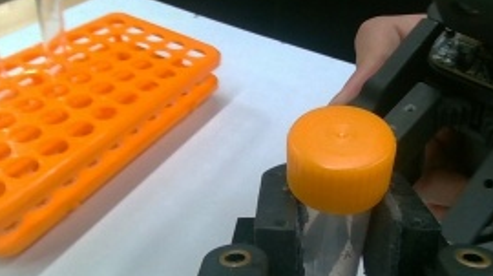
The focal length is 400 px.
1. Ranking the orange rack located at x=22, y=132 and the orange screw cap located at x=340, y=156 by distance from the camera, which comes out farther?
orange rack
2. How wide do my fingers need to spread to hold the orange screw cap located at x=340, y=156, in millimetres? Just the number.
21
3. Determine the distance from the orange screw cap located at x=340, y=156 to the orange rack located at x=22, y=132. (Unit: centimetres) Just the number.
25.6
